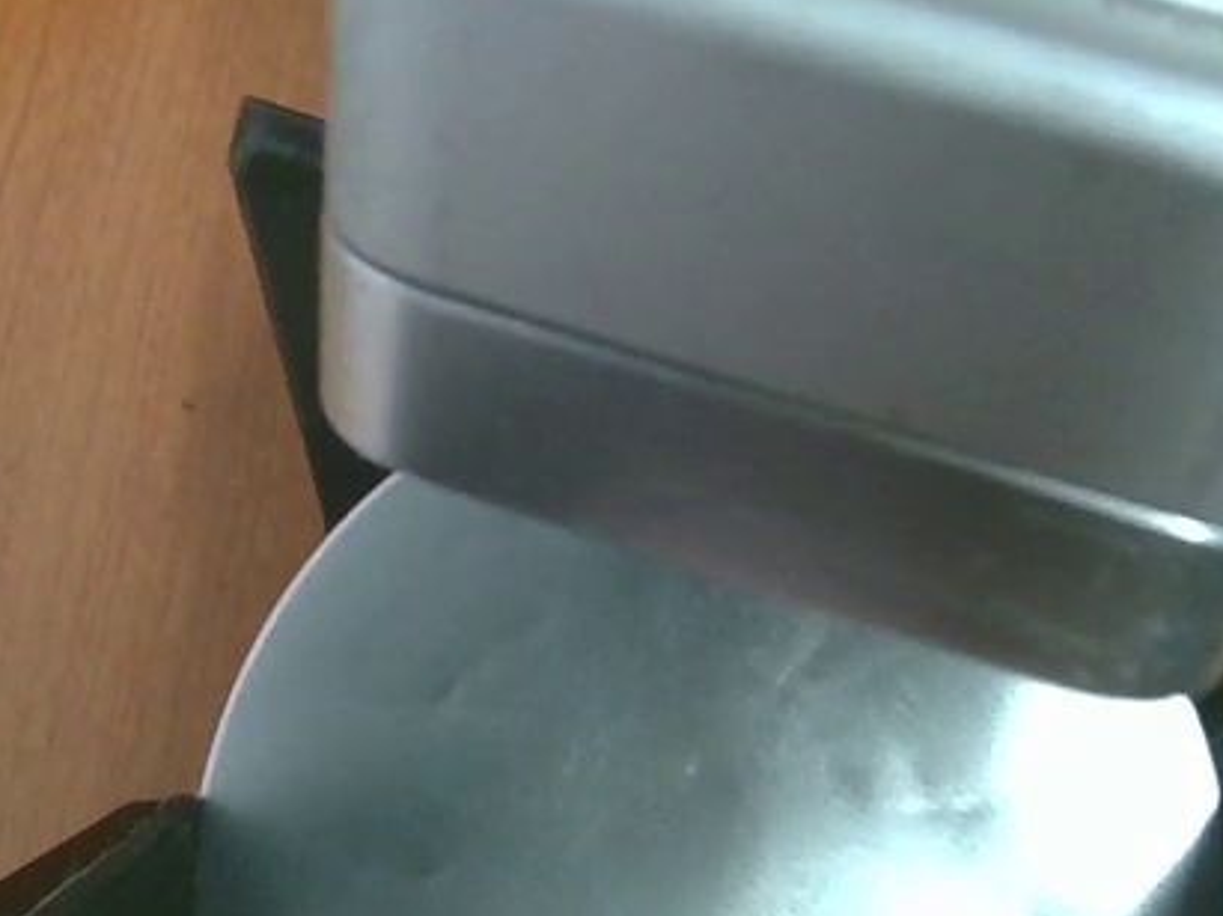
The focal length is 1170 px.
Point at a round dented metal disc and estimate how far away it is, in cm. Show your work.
Pixel: (623, 860)
Edges: (206, 822), (1215, 822)
Span in the image = 1215 − 206 = 1009 px
Physical span ≈ 7.7 cm
Distance from the camera = focal length × physical span / span in the image = 1170 × 7.7 / 1009 = 8.9 cm
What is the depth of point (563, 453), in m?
0.069
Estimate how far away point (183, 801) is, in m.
0.092
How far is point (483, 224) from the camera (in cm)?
6.1
